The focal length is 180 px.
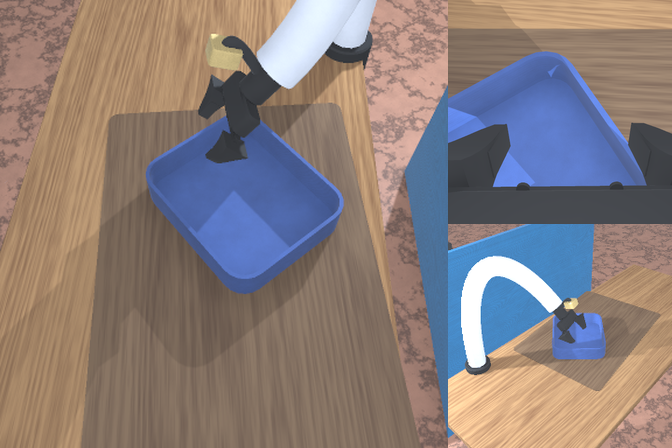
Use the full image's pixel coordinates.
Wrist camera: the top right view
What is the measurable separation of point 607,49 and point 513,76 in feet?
0.404

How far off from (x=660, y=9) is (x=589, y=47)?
112 mm

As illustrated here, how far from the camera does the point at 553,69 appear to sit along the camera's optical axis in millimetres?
206

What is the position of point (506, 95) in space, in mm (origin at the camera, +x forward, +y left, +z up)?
(217, 62, 19)

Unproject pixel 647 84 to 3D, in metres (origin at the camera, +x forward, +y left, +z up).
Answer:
(0.211, -0.102, 0.032)

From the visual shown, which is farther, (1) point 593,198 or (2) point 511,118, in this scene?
(2) point 511,118

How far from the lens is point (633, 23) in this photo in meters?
0.243

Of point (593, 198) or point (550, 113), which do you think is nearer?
point (593, 198)

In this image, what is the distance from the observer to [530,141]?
206mm

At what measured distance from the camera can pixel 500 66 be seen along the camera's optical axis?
0.246 m

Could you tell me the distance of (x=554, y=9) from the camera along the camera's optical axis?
26.7 centimetres

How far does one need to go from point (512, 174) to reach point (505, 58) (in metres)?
0.148

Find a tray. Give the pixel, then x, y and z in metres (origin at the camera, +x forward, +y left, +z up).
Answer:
(538, 126), at (0.210, 0.024, -0.016)

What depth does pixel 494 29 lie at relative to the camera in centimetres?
26.8

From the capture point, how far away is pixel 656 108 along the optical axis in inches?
7.92

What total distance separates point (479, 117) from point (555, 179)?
115 millimetres

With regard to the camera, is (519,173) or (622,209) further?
(519,173)

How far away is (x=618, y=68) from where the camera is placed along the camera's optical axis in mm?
223
